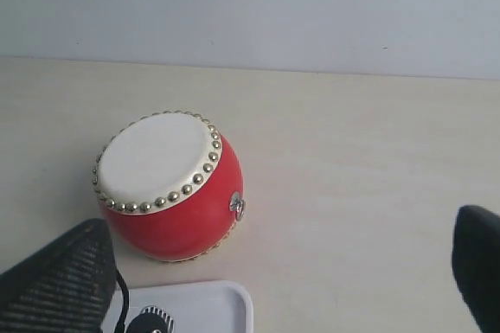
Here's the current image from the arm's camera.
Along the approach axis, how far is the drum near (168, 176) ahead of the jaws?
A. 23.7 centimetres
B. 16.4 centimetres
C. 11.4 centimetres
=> A.
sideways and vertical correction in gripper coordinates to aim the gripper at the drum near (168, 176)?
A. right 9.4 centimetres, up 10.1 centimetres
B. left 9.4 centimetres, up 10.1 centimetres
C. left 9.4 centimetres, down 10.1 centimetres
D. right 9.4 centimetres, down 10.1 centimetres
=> C.
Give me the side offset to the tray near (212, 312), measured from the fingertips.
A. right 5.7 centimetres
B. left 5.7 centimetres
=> B.
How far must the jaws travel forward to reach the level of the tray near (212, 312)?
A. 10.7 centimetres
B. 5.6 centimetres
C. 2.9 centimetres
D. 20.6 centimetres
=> D.
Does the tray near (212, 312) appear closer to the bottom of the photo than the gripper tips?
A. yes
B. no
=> A.
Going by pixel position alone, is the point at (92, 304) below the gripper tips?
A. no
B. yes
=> B.
